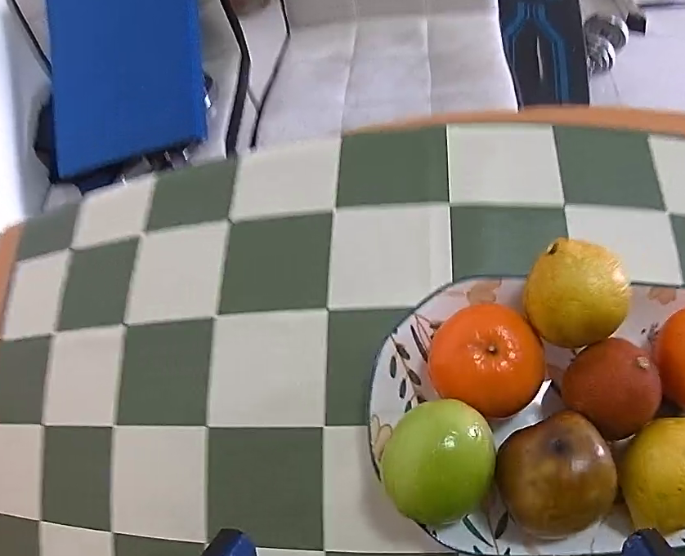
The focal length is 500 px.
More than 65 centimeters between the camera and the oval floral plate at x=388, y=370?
no
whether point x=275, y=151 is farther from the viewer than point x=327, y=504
yes
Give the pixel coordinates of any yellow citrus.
x=576, y=292
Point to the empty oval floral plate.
I can't tell, because I don't see any empty oval floral plate.
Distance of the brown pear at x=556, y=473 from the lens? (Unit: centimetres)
Maybe 19.4 centimeters.
